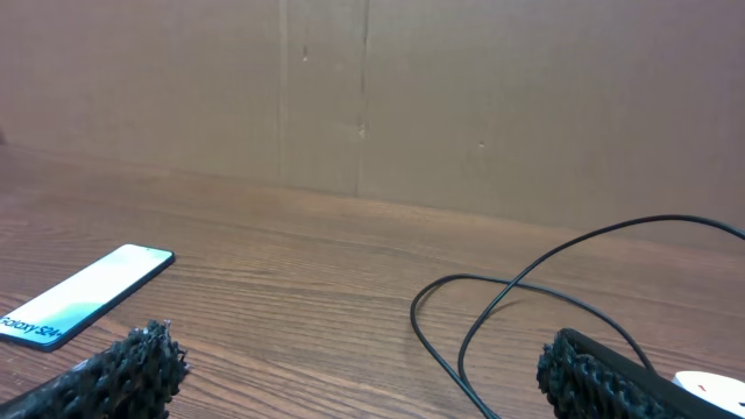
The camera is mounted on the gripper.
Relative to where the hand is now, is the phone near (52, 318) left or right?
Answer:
left
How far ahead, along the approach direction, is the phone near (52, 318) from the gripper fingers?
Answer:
201 millimeters
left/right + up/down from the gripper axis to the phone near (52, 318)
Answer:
left: 297 millimeters, down: 168 millimeters
